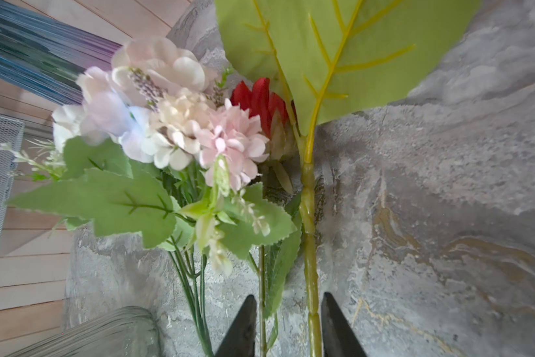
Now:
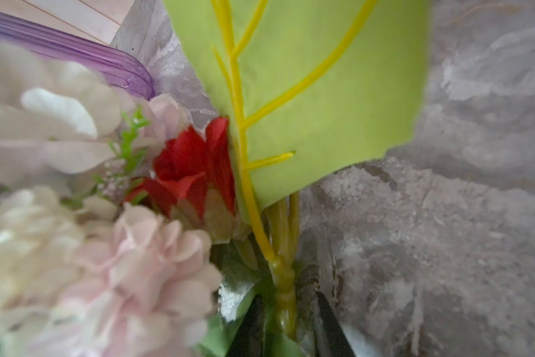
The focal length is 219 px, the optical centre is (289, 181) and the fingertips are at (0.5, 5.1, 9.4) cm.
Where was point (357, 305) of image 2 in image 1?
[348, 193]
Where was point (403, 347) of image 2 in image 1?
[376, 206]
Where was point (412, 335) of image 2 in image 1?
[381, 197]
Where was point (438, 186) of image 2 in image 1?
[390, 111]
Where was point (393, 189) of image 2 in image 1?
[366, 119]
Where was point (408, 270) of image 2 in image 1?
[376, 162]
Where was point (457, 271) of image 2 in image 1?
[402, 153]
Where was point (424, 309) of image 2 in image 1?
[386, 180]
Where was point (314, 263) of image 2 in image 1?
[321, 177]
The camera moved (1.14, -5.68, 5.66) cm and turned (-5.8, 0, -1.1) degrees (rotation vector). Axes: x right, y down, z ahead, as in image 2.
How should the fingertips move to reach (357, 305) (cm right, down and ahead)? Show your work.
In image 1: (348, 193)
Lens distortion: small
With the camera's turn undone = (348, 193) rotated by (5.8, 0, 1.1) degrees = (348, 172)
Parallax in y = 172 - 305 = -133 px
Pixels from centre = 172 - 181 = -9 px
Depth = (focal length * move down - pixels from centre * move ahead) / parallax = (219 * (-5.68) - (-9) * 5.66) / (-133) = (-1243.92 - (-50.94)) / (-133) = -1192.98 / (-133) = 9.0 cm
Right of the camera ~ 2.8 cm
Down from the camera ~ 4.7 cm
Offset = (right, down, depth) - fingertips = (2.8, 4.7, 9.0) - (0.5, 5.1, 9.4) = (2.3, -0.4, -0.4) cm
Between the fingers? maybe
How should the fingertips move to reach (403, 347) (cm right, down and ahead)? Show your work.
In image 1: (376, 206)
Lens distortion: small
With the camera's turn undone = (376, 206) rotated by (5.8, 0, 1.1) degrees = (375, 185)
Parallax in y = 185 - 347 = -162 px
Pixels from centre = 185 - 181 = 4 px
Depth = (focal length * move down - pixels from centre * move ahead) / parallax = (219 * (-5.68) - 4 * 5.66) / (-162) = (-1243.92 - 22.64) / (-162) = -1266.56 / (-162) = 7.8 cm
Right of the camera ~ 4.1 cm
Down from the camera ~ 5.5 cm
Offset = (right, down, depth) - fingertips = (4.1, 5.5, 7.8) - (0.5, 5.1, 9.4) = (3.6, 0.4, -1.6) cm
Between the fingers? maybe
